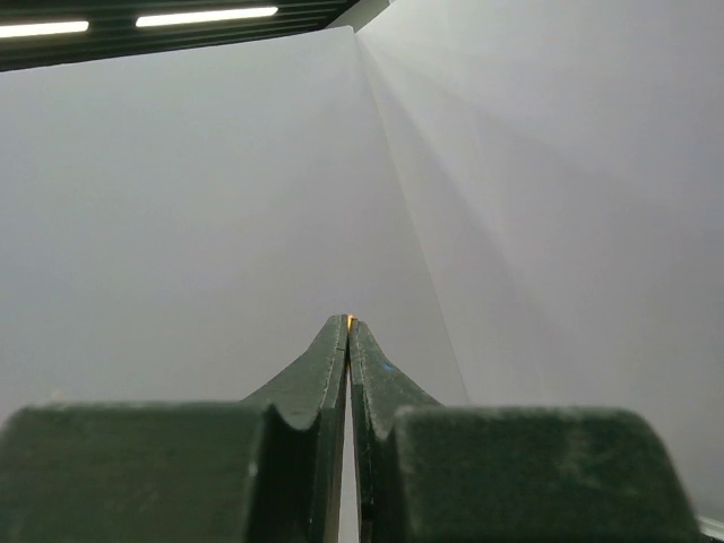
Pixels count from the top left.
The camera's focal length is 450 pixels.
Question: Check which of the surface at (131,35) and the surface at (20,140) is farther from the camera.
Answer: the surface at (131,35)

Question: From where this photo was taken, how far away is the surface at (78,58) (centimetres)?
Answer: 327.5 cm

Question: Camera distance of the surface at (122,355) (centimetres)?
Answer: 62.6 cm

